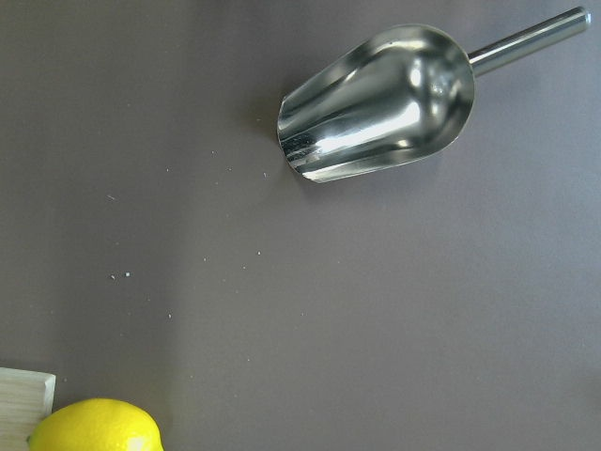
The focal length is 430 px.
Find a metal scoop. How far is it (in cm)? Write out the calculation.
Location: (376, 103)
Endpoints: (405, 26), (461, 130)
Size in pixels = √((461 − 405)² + (130 − 26)²) = 118 px
Real size ≈ 8.7 cm
Depth = focal length × real size / size in pixels = 430 × 8.7 / 118 = 31.7 cm
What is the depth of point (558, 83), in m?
0.374
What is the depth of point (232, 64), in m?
0.340
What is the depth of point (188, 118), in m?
0.338
